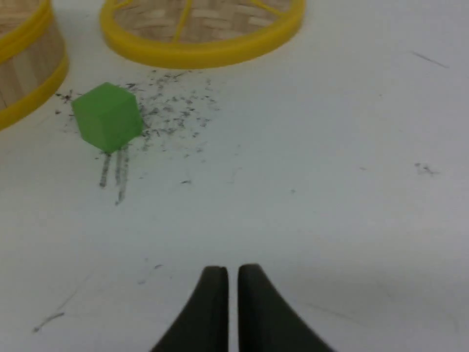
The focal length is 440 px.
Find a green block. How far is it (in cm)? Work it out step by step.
Position in the image: (106, 111)
Opposite edges: (93, 89), (124, 145)
Span in the image = sqrt((124 - 93)**2 + (145 - 89)**2) = 64 px
Physical span ~ 4.7 cm
Distance = focal length * physical span / span in the image = 440 * 4.7 / 64 = 32.3 cm
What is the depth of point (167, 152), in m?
0.327
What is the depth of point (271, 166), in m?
0.309
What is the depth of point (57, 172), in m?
0.318
